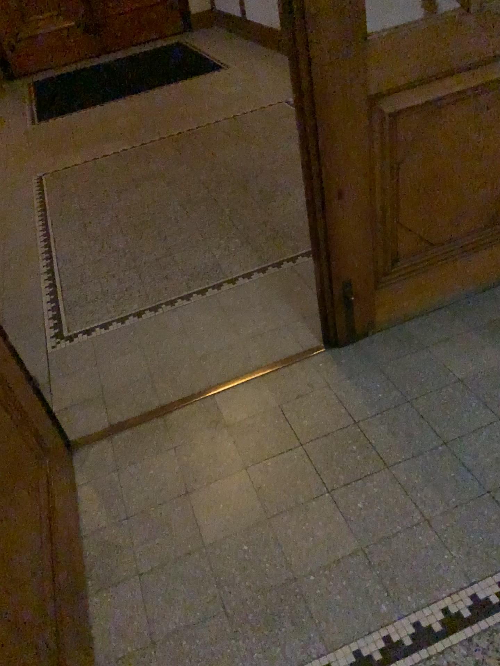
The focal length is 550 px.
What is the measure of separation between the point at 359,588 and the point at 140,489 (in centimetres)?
76

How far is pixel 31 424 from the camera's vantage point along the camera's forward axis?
156 cm

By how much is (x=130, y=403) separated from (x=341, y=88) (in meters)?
1.33

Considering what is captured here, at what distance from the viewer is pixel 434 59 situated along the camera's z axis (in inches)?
64.3

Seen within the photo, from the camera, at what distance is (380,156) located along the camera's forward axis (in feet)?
5.77

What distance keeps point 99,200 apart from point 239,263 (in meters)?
1.46

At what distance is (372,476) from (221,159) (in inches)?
113

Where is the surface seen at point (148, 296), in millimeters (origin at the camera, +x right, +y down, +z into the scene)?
(-493, -144, 2707)

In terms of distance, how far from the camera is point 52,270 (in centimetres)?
310

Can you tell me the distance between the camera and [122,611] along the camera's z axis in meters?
1.49

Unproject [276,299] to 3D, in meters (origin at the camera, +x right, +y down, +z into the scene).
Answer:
(0.12, -0.12, 2.49)

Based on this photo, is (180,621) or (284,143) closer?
(180,621)

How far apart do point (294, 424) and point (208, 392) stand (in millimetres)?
377

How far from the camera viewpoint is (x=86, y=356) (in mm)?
2418

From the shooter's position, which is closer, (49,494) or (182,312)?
(49,494)

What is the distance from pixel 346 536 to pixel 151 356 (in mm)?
1145

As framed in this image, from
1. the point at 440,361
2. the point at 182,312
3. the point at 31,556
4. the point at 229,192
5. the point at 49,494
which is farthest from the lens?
the point at 229,192

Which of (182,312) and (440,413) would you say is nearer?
(440,413)

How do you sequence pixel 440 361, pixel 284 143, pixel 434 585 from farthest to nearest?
1. pixel 284 143
2. pixel 440 361
3. pixel 434 585

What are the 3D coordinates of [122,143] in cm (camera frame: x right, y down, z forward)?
(-107, -155, 466)

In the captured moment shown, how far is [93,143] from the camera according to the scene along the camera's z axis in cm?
481

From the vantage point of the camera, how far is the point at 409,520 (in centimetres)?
155

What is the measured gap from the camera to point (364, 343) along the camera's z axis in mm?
2152
